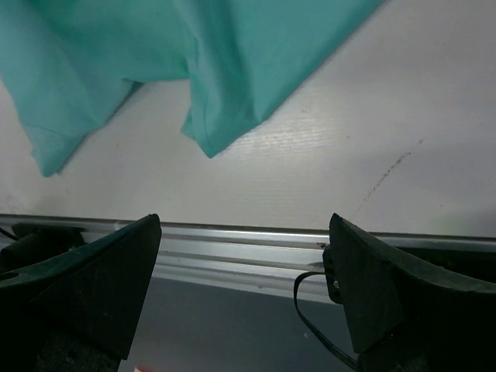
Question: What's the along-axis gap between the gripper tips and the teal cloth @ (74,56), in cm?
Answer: 24.1 cm

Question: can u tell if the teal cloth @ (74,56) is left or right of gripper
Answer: left

